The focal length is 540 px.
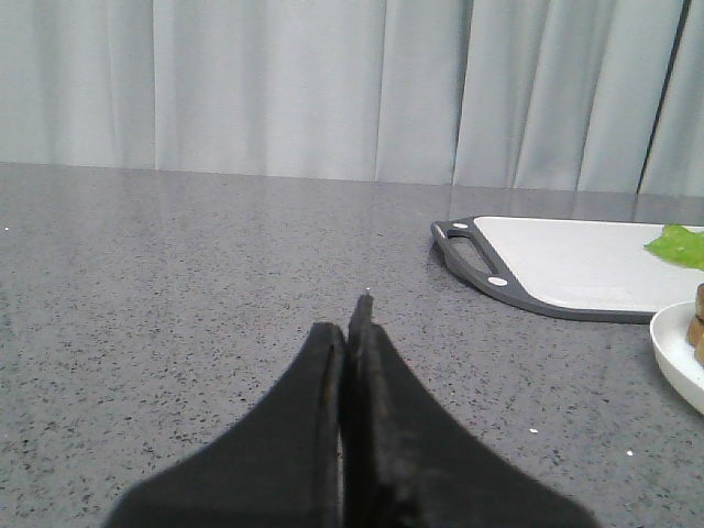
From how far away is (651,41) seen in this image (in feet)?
2.41

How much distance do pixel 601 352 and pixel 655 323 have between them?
3.9cm

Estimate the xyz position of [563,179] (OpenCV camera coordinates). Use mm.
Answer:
(315, -89, 810)

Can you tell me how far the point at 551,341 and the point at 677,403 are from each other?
0.259 feet

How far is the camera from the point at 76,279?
412 mm

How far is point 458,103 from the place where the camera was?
75.3 cm

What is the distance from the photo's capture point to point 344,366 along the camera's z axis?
0.382 ft

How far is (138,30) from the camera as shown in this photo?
709mm

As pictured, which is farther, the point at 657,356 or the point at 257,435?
the point at 657,356

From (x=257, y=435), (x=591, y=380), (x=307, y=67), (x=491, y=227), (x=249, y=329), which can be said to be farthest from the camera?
(x=307, y=67)

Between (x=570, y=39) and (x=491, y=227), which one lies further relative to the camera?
(x=570, y=39)

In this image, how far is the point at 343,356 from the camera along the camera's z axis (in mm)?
117

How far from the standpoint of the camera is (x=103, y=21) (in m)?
0.70

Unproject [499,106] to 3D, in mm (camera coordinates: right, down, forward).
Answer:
(204, -186, 754)

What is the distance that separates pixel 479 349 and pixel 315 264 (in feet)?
0.57

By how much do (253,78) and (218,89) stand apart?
51 mm

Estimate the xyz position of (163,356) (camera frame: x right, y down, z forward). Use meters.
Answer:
(-0.111, 0.068, 0.317)

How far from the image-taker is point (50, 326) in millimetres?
345

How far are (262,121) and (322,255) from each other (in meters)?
0.34

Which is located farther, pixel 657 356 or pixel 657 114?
pixel 657 114

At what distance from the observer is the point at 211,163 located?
77.8cm

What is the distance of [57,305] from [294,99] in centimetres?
46.0

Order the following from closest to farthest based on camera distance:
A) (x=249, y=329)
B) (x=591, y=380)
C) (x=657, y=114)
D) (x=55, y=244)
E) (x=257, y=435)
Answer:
(x=257, y=435), (x=591, y=380), (x=249, y=329), (x=55, y=244), (x=657, y=114)
